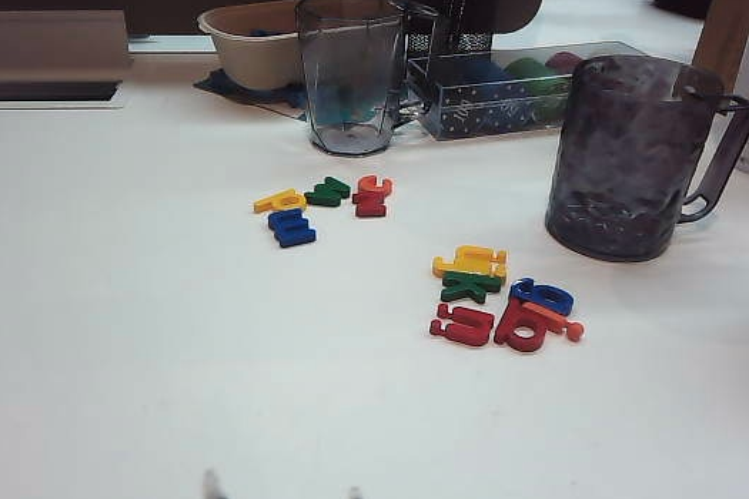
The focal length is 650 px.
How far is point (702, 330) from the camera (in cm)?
33.0
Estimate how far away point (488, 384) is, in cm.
29.6
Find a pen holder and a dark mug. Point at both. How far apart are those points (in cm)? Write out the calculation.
Pen holder: pixel (454, 0), depth ≈ 57.8 cm
Dark mug: pixel (632, 157), depth ≈ 34.4 cm
Difference across the image ≈ 18.3 cm
Depth difference = 57.8 - 34.4 = 23.4 cm
Distance = √(difference across the image² + depth difference²) = √(18.3² + 23.4²) = 29.7 cm
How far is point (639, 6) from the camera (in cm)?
86.9
